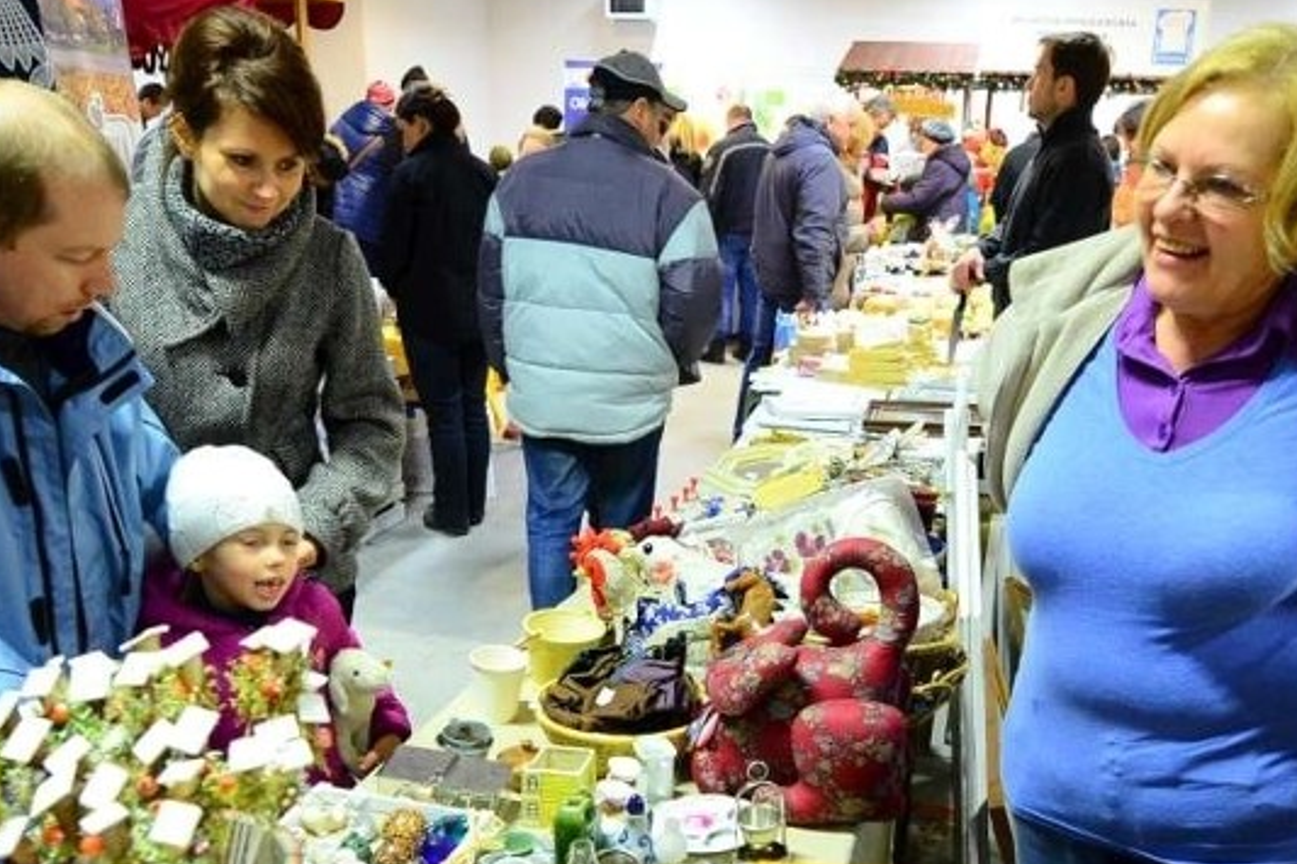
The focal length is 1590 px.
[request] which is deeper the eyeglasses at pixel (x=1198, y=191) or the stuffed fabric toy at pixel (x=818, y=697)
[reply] The stuffed fabric toy.
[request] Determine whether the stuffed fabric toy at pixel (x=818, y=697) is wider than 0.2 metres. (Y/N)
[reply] Y.
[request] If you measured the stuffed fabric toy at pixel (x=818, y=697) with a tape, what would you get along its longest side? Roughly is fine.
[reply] 0.4 metres.
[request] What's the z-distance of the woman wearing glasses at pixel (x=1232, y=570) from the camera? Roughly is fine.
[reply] 1.5 metres.
